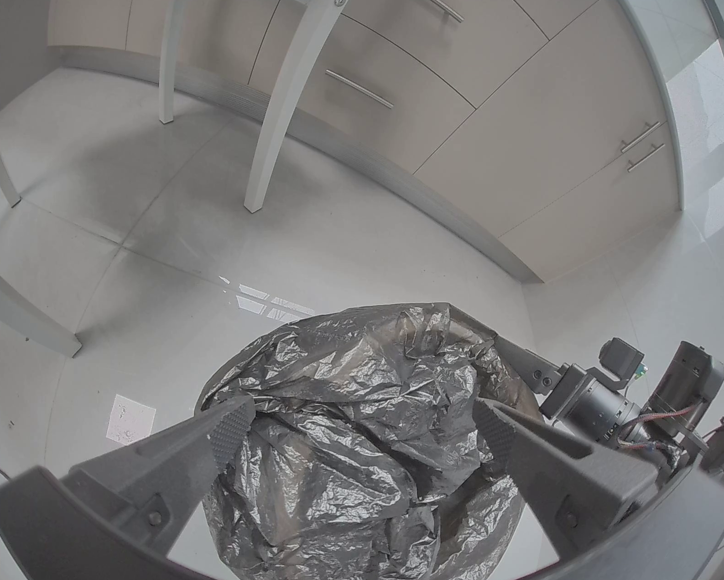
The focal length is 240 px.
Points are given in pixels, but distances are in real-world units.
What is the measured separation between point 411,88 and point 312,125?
273mm

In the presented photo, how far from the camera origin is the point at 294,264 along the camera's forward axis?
0.419 meters

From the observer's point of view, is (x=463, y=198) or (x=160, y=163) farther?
(x=463, y=198)

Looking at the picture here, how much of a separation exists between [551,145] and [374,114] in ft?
1.438

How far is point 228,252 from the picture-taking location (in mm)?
360

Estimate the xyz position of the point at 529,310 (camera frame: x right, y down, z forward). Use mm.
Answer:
(752, 92, 926)

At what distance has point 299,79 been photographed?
0.220m

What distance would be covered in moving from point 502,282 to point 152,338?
108.5 centimetres

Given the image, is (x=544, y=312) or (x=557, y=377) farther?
(x=544, y=312)

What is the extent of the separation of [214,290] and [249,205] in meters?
0.177

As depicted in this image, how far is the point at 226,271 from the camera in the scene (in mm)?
346

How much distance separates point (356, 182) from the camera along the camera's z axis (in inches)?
24.40

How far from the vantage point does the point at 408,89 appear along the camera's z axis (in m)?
0.391

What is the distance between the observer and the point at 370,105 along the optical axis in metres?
0.432

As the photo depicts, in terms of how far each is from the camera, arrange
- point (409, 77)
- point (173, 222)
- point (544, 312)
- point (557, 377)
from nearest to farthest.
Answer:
point (557, 377) < point (173, 222) < point (409, 77) < point (544, 312)

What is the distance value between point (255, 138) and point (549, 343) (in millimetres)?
1231

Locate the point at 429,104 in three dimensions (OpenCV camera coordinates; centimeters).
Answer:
(14.6, -39.4, 41.3)

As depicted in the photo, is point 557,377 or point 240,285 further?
point 240,285

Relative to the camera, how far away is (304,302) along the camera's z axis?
15.72 inches

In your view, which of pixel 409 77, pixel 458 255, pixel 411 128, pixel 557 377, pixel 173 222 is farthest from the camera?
pixel 458 255

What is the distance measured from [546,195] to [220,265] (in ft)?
2.692

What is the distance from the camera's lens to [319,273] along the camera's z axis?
0.439 meters

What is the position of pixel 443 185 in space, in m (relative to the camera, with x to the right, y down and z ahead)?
(0.222, -0.282, 0.589)
